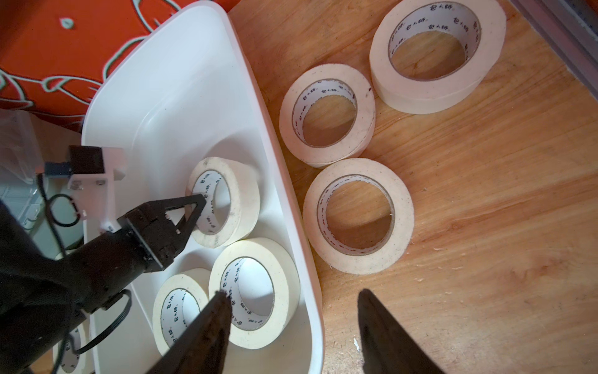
[request] Is pixel <336, 319> nearer the camera than pixel <70, 39>, or is it the reverse?
[reply] pixel <336, 319>
[request] Camera-to-pixel <420, 87> range?
[reply] approx. 215 mm
[request] which of pixel <346, 115> and pixel <215, 62> does the camera see from farther away
[reply] pixel <215, 62>
[request] pixel <93, 20> or pixel <309, 78> nearer to camera
[reply] pixel <309, 78>
[request] What's the 3D distance pixel <336, 319> to pixel <346, 115>?
[reply] approx. 237 mm
[request] how far between pixel <70, 39> and pixel <93, 20>
[reply] approx. 56 mm
